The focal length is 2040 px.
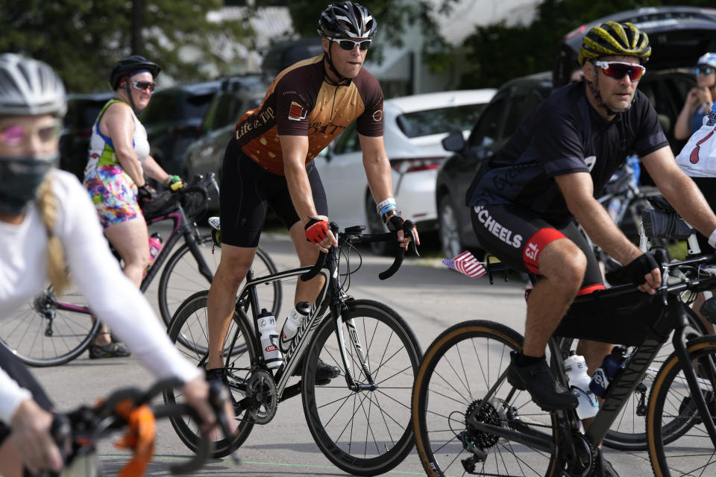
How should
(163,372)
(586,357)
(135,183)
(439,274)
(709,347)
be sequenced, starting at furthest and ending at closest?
(439,274)
(135,183)
(586,357)
(709,347)
(163,372)

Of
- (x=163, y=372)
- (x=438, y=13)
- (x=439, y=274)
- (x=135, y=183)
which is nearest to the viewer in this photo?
(x=163, y=372)

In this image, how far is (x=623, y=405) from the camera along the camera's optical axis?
7348 mm

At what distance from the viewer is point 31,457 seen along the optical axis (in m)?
4.44

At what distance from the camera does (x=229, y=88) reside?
30.9m

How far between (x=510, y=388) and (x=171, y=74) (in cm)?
6512

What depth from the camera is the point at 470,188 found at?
8477 mm

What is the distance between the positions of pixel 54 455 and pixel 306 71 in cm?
485

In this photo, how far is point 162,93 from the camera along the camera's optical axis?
1512 inches

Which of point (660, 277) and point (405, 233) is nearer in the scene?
point (660, 277)

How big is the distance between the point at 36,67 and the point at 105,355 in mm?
8792

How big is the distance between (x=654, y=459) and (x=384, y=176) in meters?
2.84

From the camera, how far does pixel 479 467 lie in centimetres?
832

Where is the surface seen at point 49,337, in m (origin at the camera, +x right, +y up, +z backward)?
(-2.03, -0.66, -13.45)

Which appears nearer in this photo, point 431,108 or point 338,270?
point 338,270

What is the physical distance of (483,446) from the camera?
812 centimetres

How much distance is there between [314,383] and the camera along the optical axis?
9.04 meters

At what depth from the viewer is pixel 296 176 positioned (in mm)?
8672

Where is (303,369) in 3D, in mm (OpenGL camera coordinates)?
(-242, -579, -9031)

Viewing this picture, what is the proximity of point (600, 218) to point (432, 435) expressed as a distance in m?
1.53

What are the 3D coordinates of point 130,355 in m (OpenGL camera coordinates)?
(-1.52, -0.78, -13.71)

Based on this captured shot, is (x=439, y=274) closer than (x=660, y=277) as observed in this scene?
No

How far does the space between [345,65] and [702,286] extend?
2388mm
